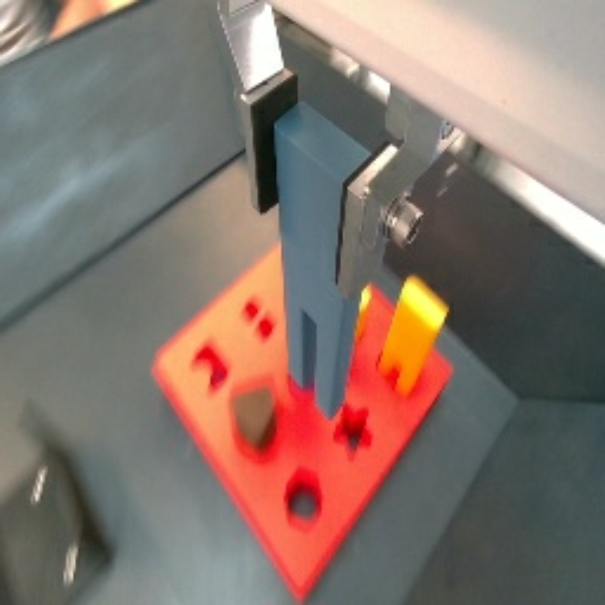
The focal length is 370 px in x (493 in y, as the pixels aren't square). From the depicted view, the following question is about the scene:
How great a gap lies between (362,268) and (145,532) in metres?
0.350

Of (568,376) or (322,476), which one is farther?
(568,376)

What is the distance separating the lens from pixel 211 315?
0.423 m

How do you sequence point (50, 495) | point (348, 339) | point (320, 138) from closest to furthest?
1. point (320, 138)
2. point (348, 339)
3. point (50, 495)

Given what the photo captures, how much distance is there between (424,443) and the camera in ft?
1.347

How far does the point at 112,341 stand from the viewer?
0.465 meters

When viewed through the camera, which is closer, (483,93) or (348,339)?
(483,93)

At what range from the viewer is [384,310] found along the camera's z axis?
1.403 ft

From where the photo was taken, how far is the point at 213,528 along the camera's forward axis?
1.220ft

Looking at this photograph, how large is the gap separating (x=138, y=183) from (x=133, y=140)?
47 millimetres

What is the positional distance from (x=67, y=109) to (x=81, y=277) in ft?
0.568

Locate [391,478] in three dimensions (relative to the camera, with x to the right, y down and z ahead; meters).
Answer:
(0.102, 0.142, 0.394)

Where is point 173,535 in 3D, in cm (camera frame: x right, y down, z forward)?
(-12.3, 17.6, 36.9)

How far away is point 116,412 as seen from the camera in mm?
425

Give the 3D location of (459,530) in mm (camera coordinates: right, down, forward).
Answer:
(161, 168, 359)

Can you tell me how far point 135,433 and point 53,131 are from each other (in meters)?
0.330

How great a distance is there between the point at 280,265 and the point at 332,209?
1.081 ft

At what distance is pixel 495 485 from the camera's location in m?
0.370

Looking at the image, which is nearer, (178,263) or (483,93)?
(483,93)

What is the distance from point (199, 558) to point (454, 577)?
0.786ft

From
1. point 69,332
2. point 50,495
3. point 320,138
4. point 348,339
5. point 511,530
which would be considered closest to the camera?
point 320,138

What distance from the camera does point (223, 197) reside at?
1.889ft

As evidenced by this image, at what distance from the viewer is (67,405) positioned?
0.427 metres
